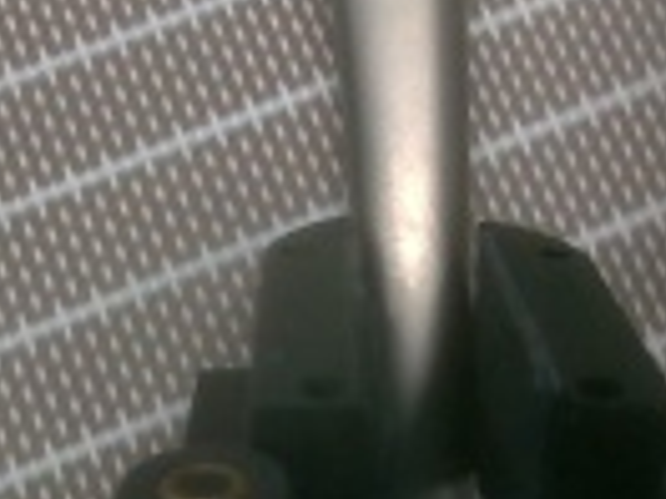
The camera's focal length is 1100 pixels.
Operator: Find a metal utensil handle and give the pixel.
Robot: (391, 68)
